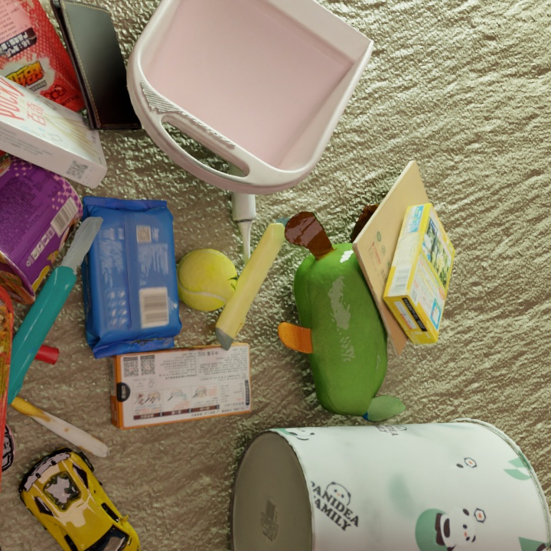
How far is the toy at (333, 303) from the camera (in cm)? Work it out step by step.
Opposite edges: (297, 212), (376, 422)
Physical size across the view ≈ 25.1 cm
Apparent size = √((376 - 297)² + (422 - 212)²) = 224 px
Focal length ≈ 700 px
Distance = focal length × physical size / apparent size = 700 × 25.1 / 224 = 78.4 cm
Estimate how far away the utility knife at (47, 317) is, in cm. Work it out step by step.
Opposite edges: (101, 217), (7, 402)
Physical size across the view ≈ 19.1 cm
Apparent size = √((101 - 7)² + (402 - 217)²) = 208 px
Distance = focal length × physical size / apparent size = 700 × 19.1 / 208 = 64.3 cm
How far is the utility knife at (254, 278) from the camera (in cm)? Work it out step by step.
Opposite edges: (280, 223), (219, 343)
Physical size across the view ≈ 14.5 cm
Apparent size = √((280 - 219)² + (343 - 223)²) = 135 px
Distance = focal length × physical size / apparent size = 700 × 14.5 / 135 = 75.2 cm
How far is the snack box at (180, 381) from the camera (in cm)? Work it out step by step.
Opposite edges: (111, 392), (250, 377)
Physical size across the view ≈ 14.7 cm
Apparent size = √((250 - 111)² + (392 - 377)²) = 140 px
Distance = focal length × physical size / apparent size = 700 × 14.7 / 140 = 73.5 cm
